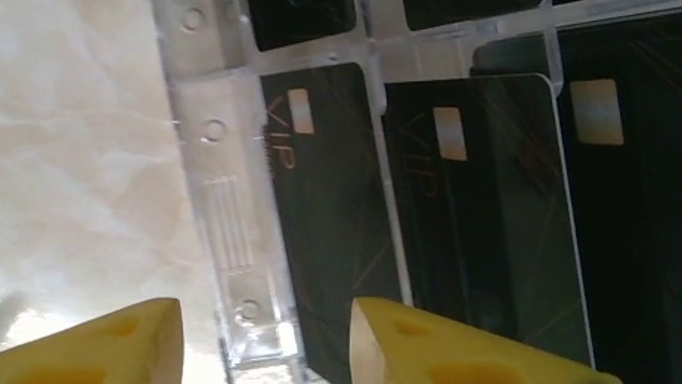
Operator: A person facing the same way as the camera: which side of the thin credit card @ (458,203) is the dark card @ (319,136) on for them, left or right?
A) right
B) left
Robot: B
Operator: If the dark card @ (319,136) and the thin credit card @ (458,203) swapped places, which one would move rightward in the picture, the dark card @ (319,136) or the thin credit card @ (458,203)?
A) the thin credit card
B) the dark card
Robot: B
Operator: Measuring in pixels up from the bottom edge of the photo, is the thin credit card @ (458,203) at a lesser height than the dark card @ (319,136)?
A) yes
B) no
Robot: A
